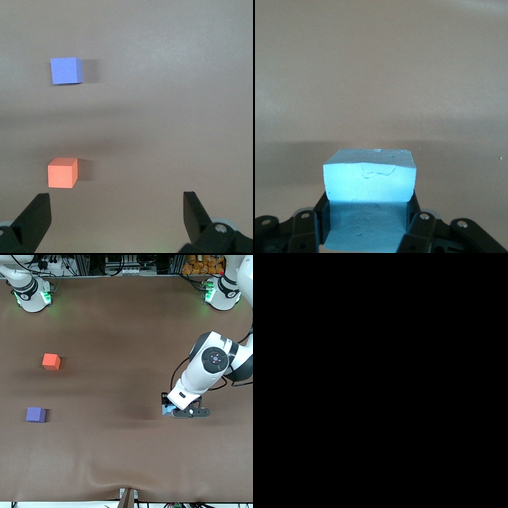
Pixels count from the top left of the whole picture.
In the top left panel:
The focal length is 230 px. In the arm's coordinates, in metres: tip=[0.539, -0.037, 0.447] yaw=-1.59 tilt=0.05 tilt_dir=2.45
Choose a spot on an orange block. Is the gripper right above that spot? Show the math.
Orange block: at (63, 173)
Spot straight below the gripper: (130, 111)
Gap right in the image ≈ -0.174 m
Gap up in the image ≈ -0.149 m
Image right, in the arm's axes = (cos(yaw), sin(yaw)) = (cos(-1.59), sin(-1.59)) = (-0.019, -1.000)
Image up, in the arm's axes = (-sin(yaw), cos(yaw)) = (1.000, -0.019)
Move = gap right × image right + gap up × image up = -0.174 × (-0.019, -1.000) + (-0.149) × (1.000, -0.019) = (-0.146, 0.177) m
Goal = tip + move = (0.539, -0.037) + (-0.146, 0.177) = (0.393, 0.140) m
Distance to move = √((-0.146)² + 0.177²) = 0.229 m
Lined up (within 0.02 m)? 0.229 ≥ 0.02, so no
